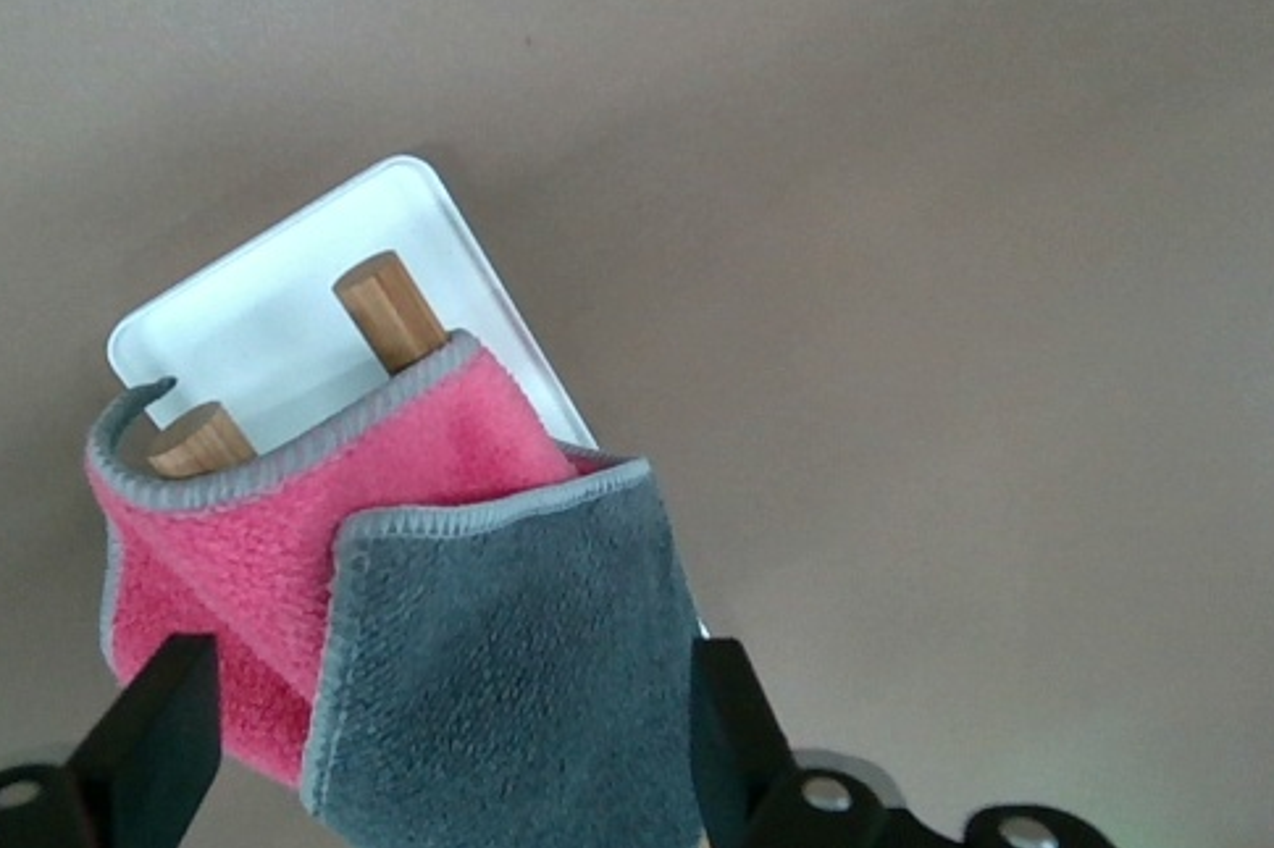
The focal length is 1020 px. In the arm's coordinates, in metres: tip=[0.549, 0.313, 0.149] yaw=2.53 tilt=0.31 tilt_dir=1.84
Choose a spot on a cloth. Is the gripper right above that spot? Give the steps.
Cloth: pixel (513, 673)
Going straight down, the gripper lands at: (438, 615)
Offset right in the image ≈ 0.014 m
Offset up in the image ≈ -0.018 m
Image right, in the arm's axes = (cos(yaw), sin(yaw)) = (cos(2.53), sin(2.53)) = (-0.819, 0.574)
Image up, in the arm's axes = (-sin(yaw), cos(yaw)) = (-0.574, -0.819)
Move = offset right × image right + offset up × image up = 0.014 × (-0.819, 0.574) + (-0.018) × (-0.574, -0.819) = (-0.001, 0.023) m
Target = tip + move = (0.549, 0.313) + (-0.001, 0.023) = (0.548, 0.336) m
Distance to move = √((-0.001)² + 0.023²) = 0.023 m
Lined up (within 0.02 m)? 0.023 ≥ 0.02, so no
